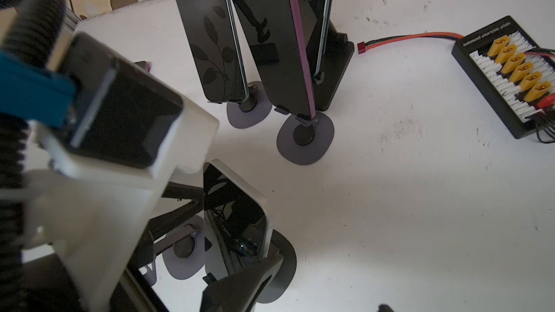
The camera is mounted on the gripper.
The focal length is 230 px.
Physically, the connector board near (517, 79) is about 136 millimeters in length.
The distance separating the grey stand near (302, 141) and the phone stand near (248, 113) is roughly 115 millimeters.
